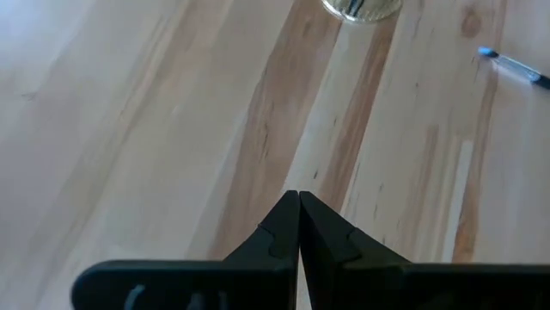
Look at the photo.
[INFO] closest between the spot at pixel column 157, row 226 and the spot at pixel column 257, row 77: The spot at pixel column 157, row 226
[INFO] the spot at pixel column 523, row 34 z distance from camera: 0.251m
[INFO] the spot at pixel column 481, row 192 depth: 0.211m
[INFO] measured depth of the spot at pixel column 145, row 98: 0.194m
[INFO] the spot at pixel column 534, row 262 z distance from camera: 0.204m
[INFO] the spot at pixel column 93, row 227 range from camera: 0.172m
